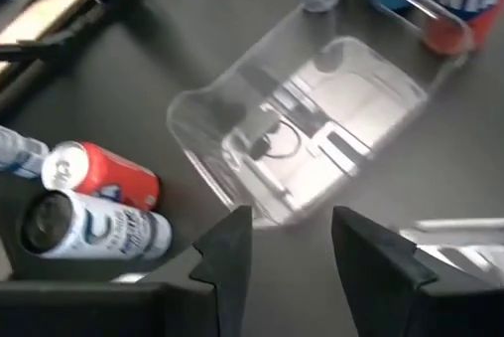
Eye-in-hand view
Pushing the silver-white can at (77, 226) from its left side in the image, would it travel toward the edge or the middle of the photo?
the middle
Suppose the arm on whichever side of the frame is closer handles the red can at (81, 168). Is that the right-side arm?
no
Hit the red can at (81, 168) sideways toward the farthest side edge of the frame. Which way is that, right or left?
right
With a dark bar growing down from the image's top, would the red can at (81, 168) stay uncovered longer than the silver-white can at (77, 226)?
no
